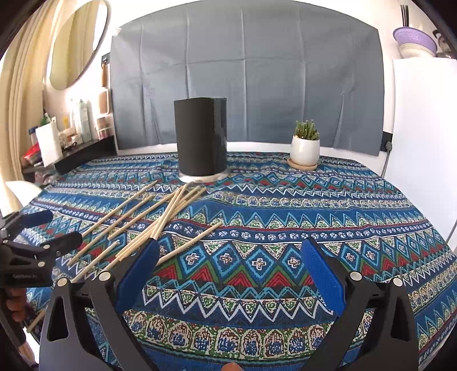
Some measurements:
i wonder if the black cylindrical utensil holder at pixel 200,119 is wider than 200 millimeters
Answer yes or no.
no
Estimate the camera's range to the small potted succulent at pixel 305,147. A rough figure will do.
Roughly 378 millimeters from the viewpoint.
